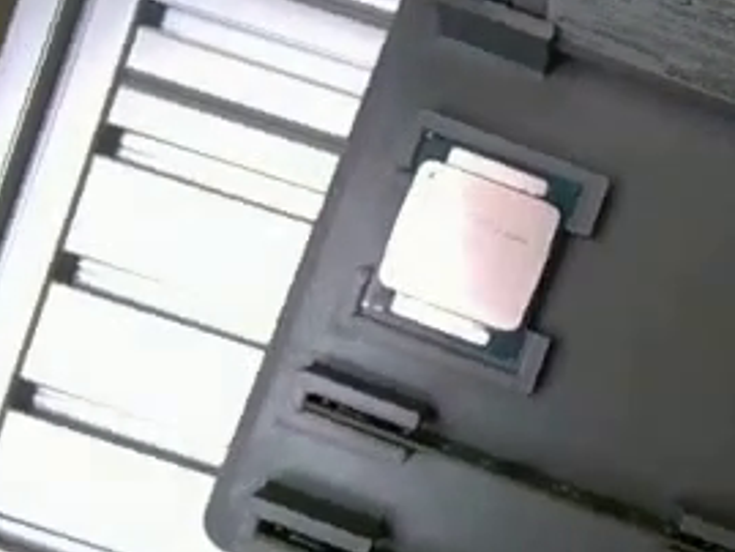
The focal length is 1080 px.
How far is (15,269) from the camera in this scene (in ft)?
1.108

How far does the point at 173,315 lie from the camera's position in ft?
1.088

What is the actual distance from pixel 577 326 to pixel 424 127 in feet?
0.233

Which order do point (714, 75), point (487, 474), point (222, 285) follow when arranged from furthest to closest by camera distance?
point (222, 285) → point (487, 474) → point (714, 75)

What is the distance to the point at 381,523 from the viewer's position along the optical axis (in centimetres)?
30.8

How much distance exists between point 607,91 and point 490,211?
0.168 ft

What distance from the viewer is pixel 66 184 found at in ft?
1.102

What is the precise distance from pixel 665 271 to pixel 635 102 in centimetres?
5.0

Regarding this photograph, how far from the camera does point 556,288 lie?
30.5 centimetres

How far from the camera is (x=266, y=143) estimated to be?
1.073ft

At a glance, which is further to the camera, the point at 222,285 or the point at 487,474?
the point at 222,285

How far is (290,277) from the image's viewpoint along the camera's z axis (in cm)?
32.3

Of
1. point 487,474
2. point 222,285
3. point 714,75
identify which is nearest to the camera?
point 714,75

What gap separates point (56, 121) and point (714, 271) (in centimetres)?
20.0

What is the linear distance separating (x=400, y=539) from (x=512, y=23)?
0.147m

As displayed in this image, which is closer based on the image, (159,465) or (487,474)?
(487,474)

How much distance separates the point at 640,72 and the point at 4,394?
208 mm

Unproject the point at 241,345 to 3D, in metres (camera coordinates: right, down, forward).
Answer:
(-0.036, 0.020, 0.325)

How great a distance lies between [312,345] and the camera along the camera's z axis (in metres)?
0.314

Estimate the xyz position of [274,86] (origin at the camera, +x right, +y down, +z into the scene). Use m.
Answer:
(-0.027, -0.057, 0.327)

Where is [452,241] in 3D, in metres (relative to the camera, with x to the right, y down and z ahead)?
(0.024, -0.009, 0.296)

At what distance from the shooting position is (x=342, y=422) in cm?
29.0

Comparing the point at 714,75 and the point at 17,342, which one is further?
the point at 17,342
